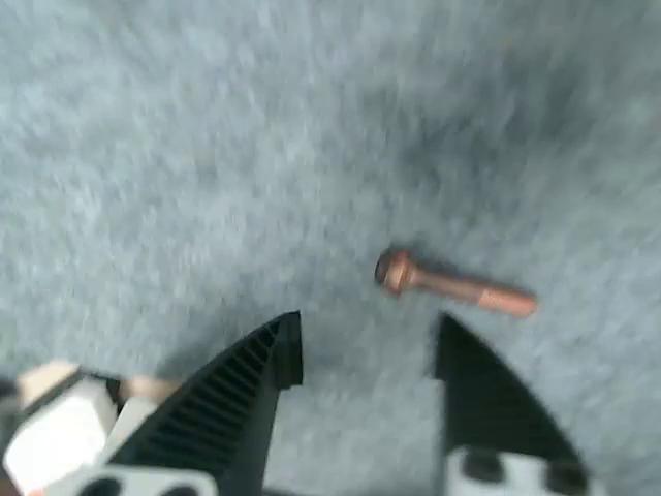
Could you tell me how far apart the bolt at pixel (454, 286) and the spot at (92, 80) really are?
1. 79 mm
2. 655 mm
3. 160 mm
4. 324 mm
3.
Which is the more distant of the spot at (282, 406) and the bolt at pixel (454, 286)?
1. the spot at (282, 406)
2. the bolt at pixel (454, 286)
1.
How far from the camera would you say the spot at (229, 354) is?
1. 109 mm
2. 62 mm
1.
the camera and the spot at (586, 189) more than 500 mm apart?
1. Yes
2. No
2.
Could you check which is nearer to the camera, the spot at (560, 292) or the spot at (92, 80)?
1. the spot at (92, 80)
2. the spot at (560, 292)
1.
